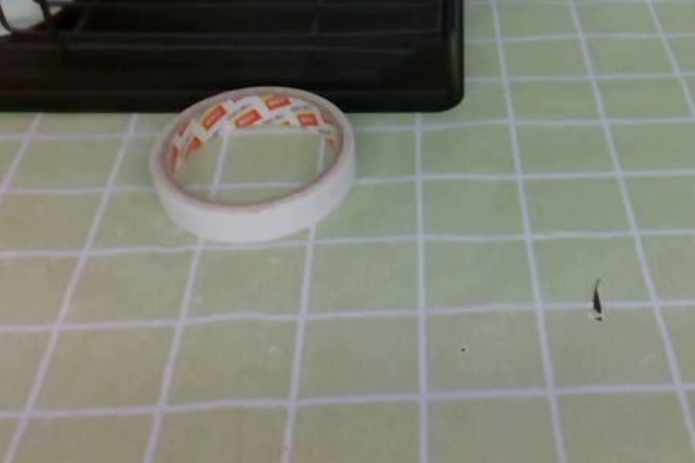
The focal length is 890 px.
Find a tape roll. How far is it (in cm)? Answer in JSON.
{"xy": [244, 108], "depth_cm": 42.6}
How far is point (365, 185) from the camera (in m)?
0.397
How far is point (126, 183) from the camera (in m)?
0.395
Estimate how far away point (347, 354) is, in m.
0.329
